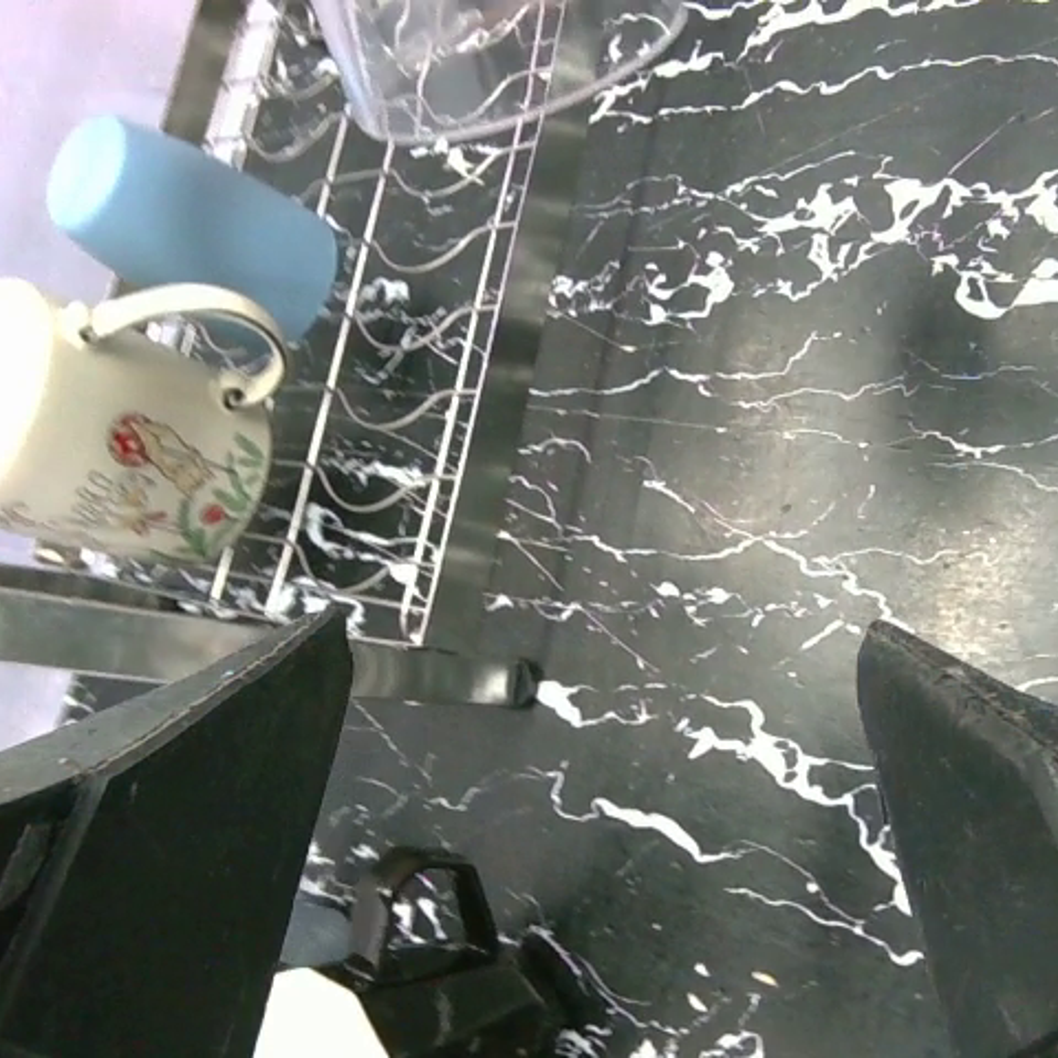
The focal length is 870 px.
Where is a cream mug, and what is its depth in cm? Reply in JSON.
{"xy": [76, 430], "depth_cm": 33.9}
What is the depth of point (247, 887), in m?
0.110
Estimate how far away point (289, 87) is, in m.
0.563
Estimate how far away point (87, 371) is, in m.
0.341
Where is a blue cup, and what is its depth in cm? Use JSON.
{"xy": [137, 197], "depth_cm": 34.9}
